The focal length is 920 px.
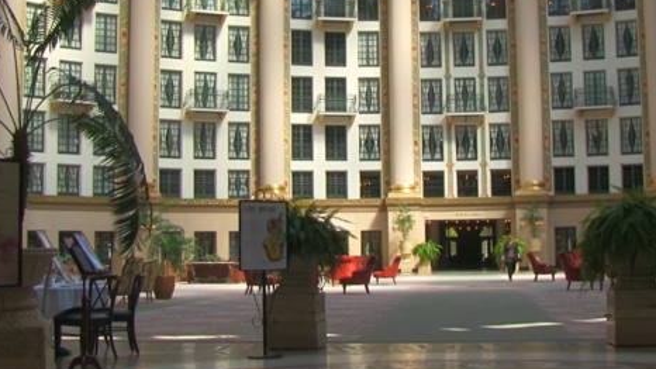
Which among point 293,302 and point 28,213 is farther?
point 28,213

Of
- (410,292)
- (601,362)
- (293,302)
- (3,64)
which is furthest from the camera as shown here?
(3,64)

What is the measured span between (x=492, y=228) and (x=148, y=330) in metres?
34.2

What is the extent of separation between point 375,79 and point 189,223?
39.1ft

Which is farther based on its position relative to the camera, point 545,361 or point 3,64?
point 3,64

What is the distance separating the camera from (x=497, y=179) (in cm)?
4641

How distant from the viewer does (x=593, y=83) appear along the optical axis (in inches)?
1781

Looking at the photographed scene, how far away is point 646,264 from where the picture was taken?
10.8m

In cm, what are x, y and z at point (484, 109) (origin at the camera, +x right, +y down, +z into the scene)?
(801, -384, 4638)

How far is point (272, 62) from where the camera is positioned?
1811 inches

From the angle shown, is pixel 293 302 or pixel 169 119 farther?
pixel 169 119

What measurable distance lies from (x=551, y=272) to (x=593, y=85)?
1565 cm

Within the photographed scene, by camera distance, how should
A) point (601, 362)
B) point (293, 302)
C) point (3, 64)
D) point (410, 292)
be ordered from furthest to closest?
point (3, 64), point (410, 292), point (293, 302), point (601, 362)

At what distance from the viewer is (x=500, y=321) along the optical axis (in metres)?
15.4

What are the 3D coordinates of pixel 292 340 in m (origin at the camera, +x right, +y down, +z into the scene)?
(-0.45, 1.98, 11.73)

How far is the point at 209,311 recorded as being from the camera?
20228mm

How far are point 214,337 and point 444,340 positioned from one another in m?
3.51

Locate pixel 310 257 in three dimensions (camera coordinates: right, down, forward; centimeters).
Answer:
(-22, 92, 1173)

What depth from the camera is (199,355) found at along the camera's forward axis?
11421 mm

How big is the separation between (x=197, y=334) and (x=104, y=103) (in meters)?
5.22

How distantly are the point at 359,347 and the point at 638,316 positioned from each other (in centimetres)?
357

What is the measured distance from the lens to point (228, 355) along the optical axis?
447 inches

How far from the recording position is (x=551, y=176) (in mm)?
45507
